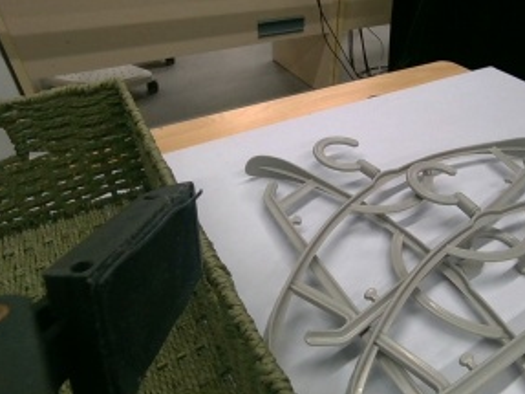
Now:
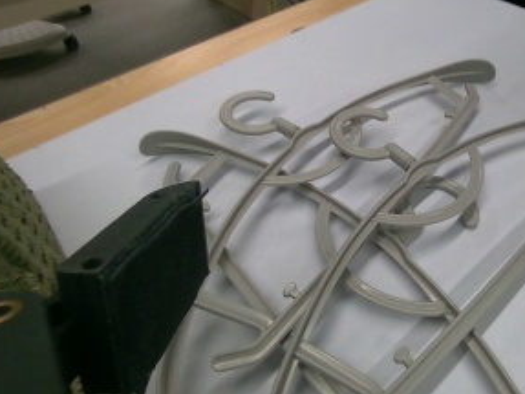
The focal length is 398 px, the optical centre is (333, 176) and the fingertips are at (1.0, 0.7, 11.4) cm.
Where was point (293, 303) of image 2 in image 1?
[373, 304]
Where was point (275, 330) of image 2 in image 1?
[358, 321]
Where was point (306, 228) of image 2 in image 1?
[380, 252]
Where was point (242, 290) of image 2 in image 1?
[329, 290]
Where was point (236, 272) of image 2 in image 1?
[325, 275]
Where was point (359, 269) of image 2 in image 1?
[427, 290]
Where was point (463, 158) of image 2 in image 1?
[520, 217]
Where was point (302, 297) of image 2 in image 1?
[381, 300]
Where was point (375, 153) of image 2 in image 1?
[446, 198]
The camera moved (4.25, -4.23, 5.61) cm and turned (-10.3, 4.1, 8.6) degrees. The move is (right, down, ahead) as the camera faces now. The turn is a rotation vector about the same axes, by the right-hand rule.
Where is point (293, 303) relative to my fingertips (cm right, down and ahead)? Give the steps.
Same point in image 1: (373, 304)
Lens distortion: small
With the camera's turn undone = (373, 304) rotated by (10.3, -4.1, -8.6) degrees = (356, 223)
Shift in y = 223 - 303 = -80 px
Pixels from centre = 223 - 176 = 47 px
Depth = (focal length * move down - pixels from centre * move ahead) / shift = (398 * (-4.23) - 47 * 5.61) / (-80) = (-1683.54 - 263.67) / (-80) = -1947.21 / (-80) = 24.3 cm
Right of the camera = (x - centre x) * depth / focal length = (293 - 333) * 24.3 / 398 = -2.4 cm
Down from the camera = (y - centre y) * depth / focal length = (303 - 176) * 24.3 / 398 = 7.8 cm
Offset = (right, down, depth) - fingertips = (-2.4, 7.8, 24.3) - (1.0, 0.7, 11.4) = (-3.4, 7.1, 12.9) cm
Between the fingers? no
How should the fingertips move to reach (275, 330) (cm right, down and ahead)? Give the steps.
Same point in image 1: (358, 321)
Lens distortion: small
With the camera's turn undone = (358, 321) rotated by (10.3, -4.1, -8.6) degrees = (344, 241)
Shift in y = 241 - 330 = -89 px
Pixels from centre = 241 - 176 = 65 px
Depth = (focal length * move down - pixels from centre * move ahead) / shift = (398 * (-4.23) - 65 * 5.61) / (-89) = (-1683.54 - 364.65) / (-89) = -2048.19 / (-89) = 23.0 cm
Right of the camera = (x - centre x) * depth / focal length = (275 - 333) * 23.0 / 398 = -3.4 cm
Down from the camera = (y - centre y) * depth / focal length = (330 - 176) * 23.0 / 398 = 8.9 cm
Offset = (right, down, depth) - fingertips = (-3.4, 8.9, 23.0) - (1.0, 0.7, 11.4) = (-4.4, 8.2, 11.6) cm
Between the fingers? no
